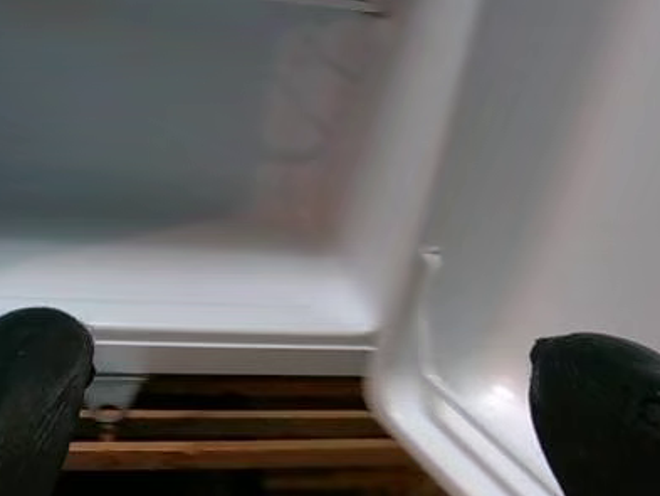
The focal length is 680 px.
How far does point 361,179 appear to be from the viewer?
48.2 centimetres

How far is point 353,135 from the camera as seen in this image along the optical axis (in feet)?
1.647

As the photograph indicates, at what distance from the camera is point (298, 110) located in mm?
552

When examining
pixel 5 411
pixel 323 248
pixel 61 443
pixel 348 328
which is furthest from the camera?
pixel 323 248

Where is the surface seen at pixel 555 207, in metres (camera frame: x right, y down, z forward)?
(0.097, -0.017, 0.309)

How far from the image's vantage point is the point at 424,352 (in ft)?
1.048

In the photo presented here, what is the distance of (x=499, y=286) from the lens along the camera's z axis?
32.1 centimetres

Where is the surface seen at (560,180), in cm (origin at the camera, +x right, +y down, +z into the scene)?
(9.8, -2.9, 30.6)

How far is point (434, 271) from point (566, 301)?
0.059 m

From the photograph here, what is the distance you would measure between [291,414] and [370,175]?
169 mm

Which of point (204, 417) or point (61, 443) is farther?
point (204, 417)

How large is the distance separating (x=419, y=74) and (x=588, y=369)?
0.341 m

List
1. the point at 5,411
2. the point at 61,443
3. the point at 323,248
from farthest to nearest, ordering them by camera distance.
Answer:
the point at 323,248 > the point at 61,443 > the point at 5,411

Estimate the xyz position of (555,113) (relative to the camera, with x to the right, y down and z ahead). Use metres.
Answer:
(0.095, -0.057, 0.304)

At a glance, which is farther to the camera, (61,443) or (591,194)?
(591,194)

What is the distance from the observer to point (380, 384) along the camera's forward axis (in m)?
0.341

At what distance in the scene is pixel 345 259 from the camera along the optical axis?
0.494m

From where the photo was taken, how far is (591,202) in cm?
30.2

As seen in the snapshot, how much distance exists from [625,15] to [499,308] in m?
0.130

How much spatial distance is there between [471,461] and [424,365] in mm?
47

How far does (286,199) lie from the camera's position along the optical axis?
0.571 metres

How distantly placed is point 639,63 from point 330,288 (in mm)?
245

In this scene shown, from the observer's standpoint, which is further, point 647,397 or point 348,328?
point 348,328
